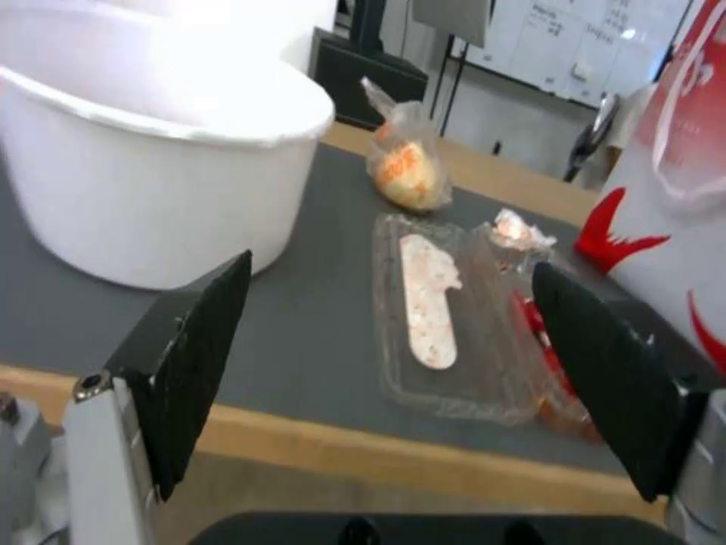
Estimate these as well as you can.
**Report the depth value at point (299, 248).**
around 31.9 centimeters

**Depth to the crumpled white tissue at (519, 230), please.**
around 46.1 centimeters

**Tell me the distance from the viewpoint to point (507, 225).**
around 46.3 centimeters

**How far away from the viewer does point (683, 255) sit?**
around 38.4 centimeters

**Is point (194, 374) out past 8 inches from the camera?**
no

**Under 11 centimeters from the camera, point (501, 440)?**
no

